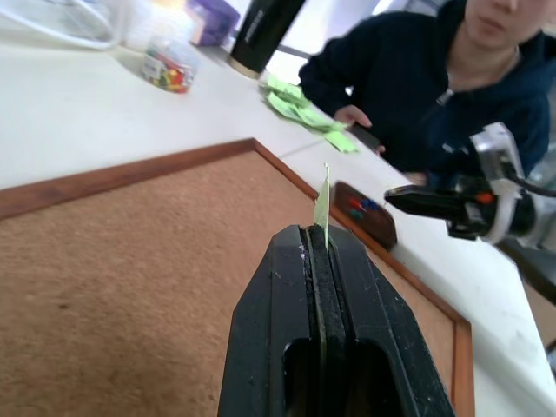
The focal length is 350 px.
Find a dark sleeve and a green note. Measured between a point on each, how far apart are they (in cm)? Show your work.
Dark sleeve: pixel (340, 67), depth ≈ 84.4 cm
Green note: pixel (336, 139), depth ≈ 63.1 cm
Gap across the image ≈ 22.8 cm
Depth gap = 84.4 - 63.1 = 21.3 cm
Total distance = √(gap across the image² + depth gap²) = √(22.8² + 21.3²) = 31.2 cm
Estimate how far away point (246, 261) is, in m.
0.236
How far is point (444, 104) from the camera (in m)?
0.782
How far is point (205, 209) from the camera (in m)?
0.256
